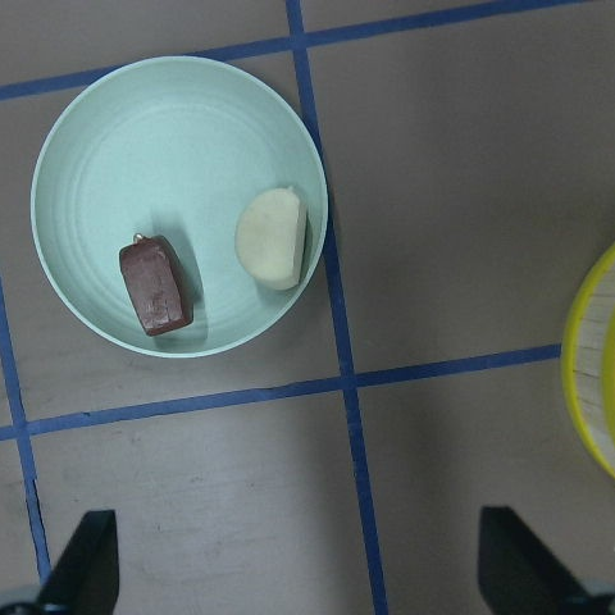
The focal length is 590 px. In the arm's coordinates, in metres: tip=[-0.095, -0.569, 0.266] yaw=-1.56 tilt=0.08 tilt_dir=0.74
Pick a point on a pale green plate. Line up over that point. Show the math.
Pale green plate: pixel (165, 147)
Going straight down, the gripper lands at: (285, 371)
Offset right in the image ≈ -0.082 m
Offset up in the image ≈ 0.160 m
Image right, in the arm's axes = (cos(yaw), sin(yaw)) = (cos(-1.56), sin(-1.56)) = (0.011, -1.000)
Image up, in the arm's axes = (-sin(yaw), cos(yaw)) = (1.000, 0.011)
Move = offset right × image right + offset up × image up = -0.082 × (0.011, -1.000) + 0.160 × (1.000, 0.011) = (0.159, 0.084) m
Goal = tip + move = (-0.095, -0.569) + (0.159, 0.084) = (0.064, -0.485) m
Length of the move = √(0.159² + 0.084²) = 0.180 m
Lined up before the move (within 0.02 m)? 0.180 ≥ 0.02, so no
